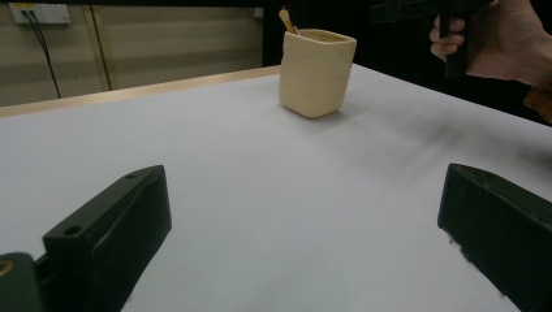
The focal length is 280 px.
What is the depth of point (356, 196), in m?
0.279
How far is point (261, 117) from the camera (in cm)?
40.7
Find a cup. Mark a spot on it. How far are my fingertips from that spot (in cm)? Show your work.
Where the fingertips would meet: at (300, 174), depth ≈ 11.4 cm
Cup: at (319, 51), depth ≈ 36.0 cm
Ahead = object depth − fingertip depth = 36.0 − 11.4 = 24.6 cm
Right of the fingertips ≈ 4.6 cm
Down from the fingertips ≈ -14.2 cm
Straight-line distance = √(ahead² + right² + down²) = √(24.6² + 4.6² + (-14.2)²) = 28.8 cm
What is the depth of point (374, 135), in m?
0.394
